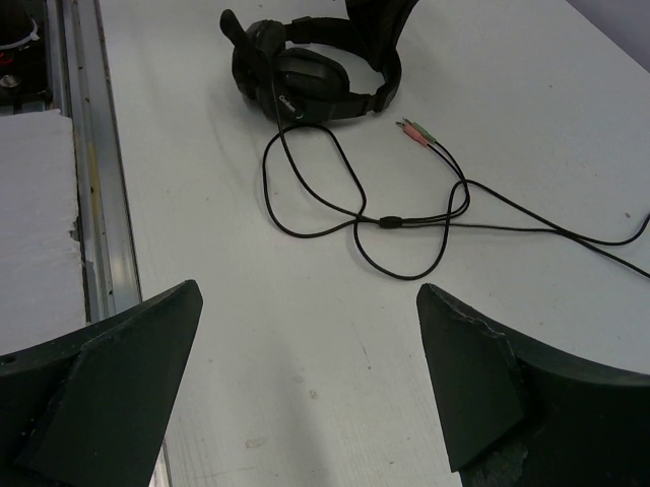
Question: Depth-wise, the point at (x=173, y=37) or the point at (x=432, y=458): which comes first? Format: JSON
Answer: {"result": "point at (x=432, y=458)"}

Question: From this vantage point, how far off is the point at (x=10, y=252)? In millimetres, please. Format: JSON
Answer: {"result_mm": 329}

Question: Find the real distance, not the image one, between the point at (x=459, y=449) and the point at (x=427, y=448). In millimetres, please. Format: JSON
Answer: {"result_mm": 200}

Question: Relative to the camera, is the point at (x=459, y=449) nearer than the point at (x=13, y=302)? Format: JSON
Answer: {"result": true}

